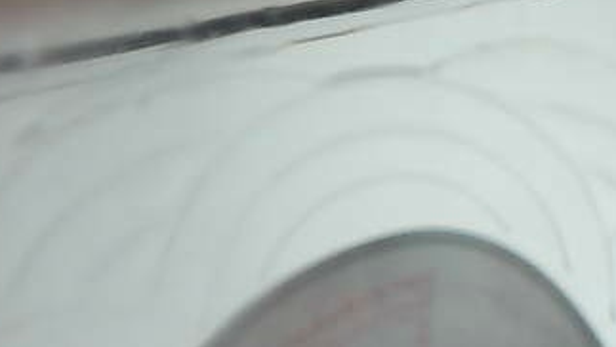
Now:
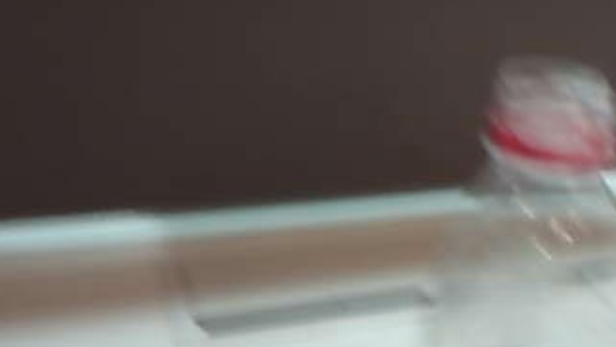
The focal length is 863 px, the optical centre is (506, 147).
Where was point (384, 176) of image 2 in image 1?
out of view
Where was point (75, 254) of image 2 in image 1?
out of view
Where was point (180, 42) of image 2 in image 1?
out of view
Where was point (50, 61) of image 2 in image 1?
out of view
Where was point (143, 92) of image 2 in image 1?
out of view
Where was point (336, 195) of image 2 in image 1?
out of view
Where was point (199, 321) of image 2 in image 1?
out of view
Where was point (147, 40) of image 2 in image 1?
out of view
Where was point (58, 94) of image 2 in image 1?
out of view
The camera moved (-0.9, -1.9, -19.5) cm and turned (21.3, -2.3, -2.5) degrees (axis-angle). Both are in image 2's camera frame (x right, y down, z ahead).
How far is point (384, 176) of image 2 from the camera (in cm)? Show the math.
In image 1: out of view, so can't triangulate
Depth by eye ≈ 68.1 cm
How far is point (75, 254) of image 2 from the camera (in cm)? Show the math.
In image 1: out of view, so can't triangulate
Depth by eye ≈ 58.9 cm
